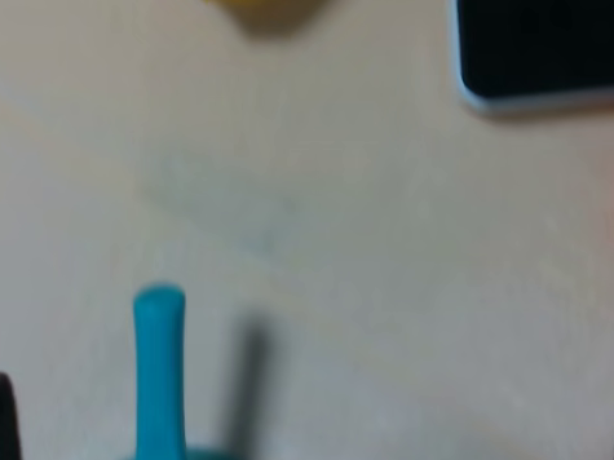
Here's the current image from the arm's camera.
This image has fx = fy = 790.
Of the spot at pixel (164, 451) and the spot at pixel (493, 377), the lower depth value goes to the spot at pixel (164, 451).
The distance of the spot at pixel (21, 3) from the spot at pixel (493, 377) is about 0.26m.
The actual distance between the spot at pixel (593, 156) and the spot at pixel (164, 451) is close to 0.21m.
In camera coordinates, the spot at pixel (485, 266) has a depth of 0.34m.
